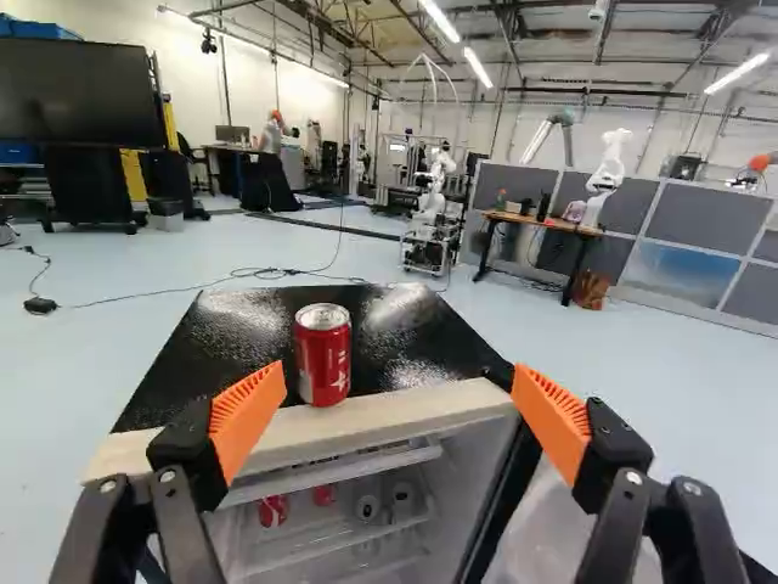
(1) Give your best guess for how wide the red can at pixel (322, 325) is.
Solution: The physical width of the red can at pixel (322, 325) comes out to 5 centimetres.
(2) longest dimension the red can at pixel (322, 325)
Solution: From one end to the other, the red can at pixel (322, 325) is roughly 11 centimetres.
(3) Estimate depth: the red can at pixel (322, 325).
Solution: Measured from the camera, the red can at pixel (322, 325) is 29 centimetres away.
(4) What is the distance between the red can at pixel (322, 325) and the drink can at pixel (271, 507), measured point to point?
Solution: The Euclidean distance from the red can at pixel (322, 325) to the drink can at pixel (271, 507) measures 48 centimetres.
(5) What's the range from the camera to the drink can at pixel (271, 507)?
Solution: From the look of it, the drink can at pixel (271, 507) is 55 centimetres from the camera.
